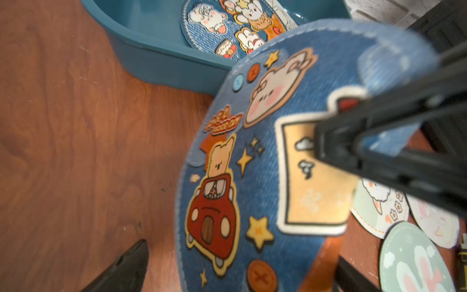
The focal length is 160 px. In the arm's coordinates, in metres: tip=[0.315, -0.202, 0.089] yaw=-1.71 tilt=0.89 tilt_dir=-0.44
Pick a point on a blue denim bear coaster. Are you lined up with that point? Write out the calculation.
Blue denim bear coaster: pixel (226, 27)
Spot straight below the gripper: (203, 231)
Offset right in the picture: about 0.017 m
Offset up in the picture: about 0.262 m
Picture right, in the arm's axes = (cos(yaw), sin(yaw)) = (cos(-1.71), sin(-1.71)) = (-0.139, -0.990)
Picture up, in the arm's axes = (-sin(yaw), cos(yaw)) = (0.990, -0.139)
Move = offset right * picture right + offset up * picture up = 0.017 * (-0.139, -0.990) + 0.262 * (0.990, -0.139) = (0.257, -0.053) m
Goal = tip + move = (0.315, -0.202) + (0.257, -0.053) = (0.572, -0.255) m
Length of the move = sqrt(0.257^2 + (-0.053)^2) = 0.262 m
Lined up (within 0.02 m)? 0.262 >= 0.02, so no
